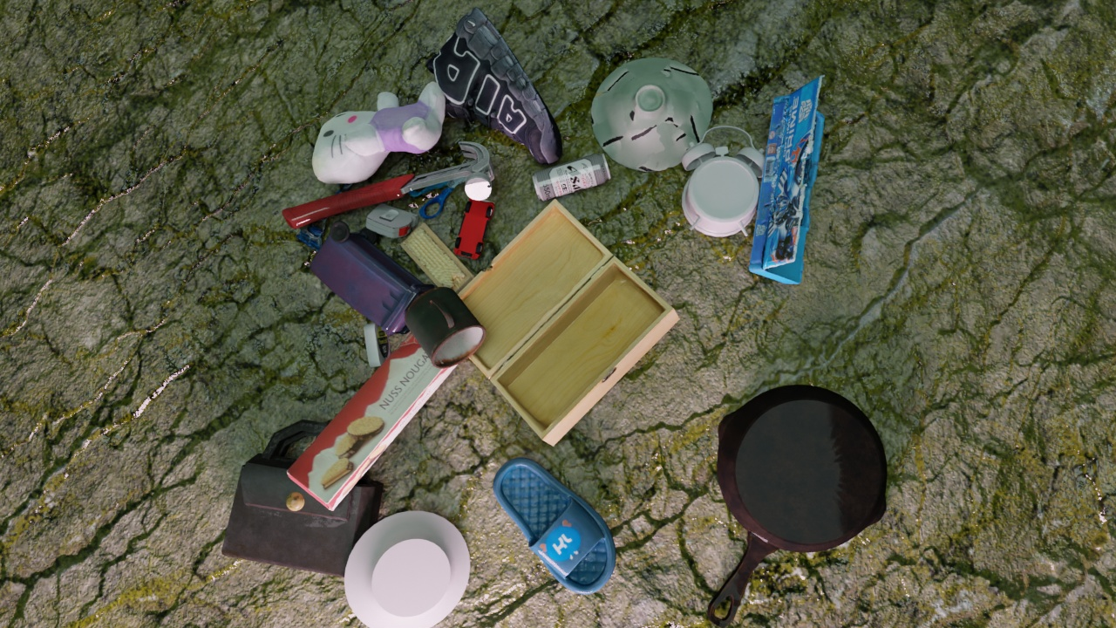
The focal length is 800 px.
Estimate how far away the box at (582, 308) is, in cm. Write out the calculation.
Edges: (493, 386), (619, 260)
Physical span ≈ 24.9 cm
Span in pixels = √((619 - 493)² + (386 - 260)²) = 178 px
Depth = focal length · physical span / span in pixels = 800 · 24.9 / 178 = 111.9 cm
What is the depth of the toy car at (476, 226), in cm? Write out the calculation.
Edges: (481, 200), (465, 257)
Physical span ≈ 8.5 cm
Span in pixels = √((481 - 465)² + (257 - 200)²) = 59 px
Depth = focal length · physical span / span in pixels = 800 · 8.5 / 59 = 115.3 cm
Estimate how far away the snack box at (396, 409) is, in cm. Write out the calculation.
Edges: (425, 352), (306, 493)
Physical span ≈ 25.1 cm
Span in pixels = √((425 - 306)² + (493 - 352)²) = 185 px
Depth = focal length · physical span / span in pixels = 800 · 25.1 / 185 = 108.5 cm
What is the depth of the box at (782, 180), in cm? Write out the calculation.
Edges: (813, 79), (781, 283)
Physical span ≈ 27.4 cm
Span in pixels = √((813 - 781)² + (283 - 79)²) = 206 px
Depth = focal length · physical span / span in pixels = 800 · 27.4 / 206 = 106.4 cm
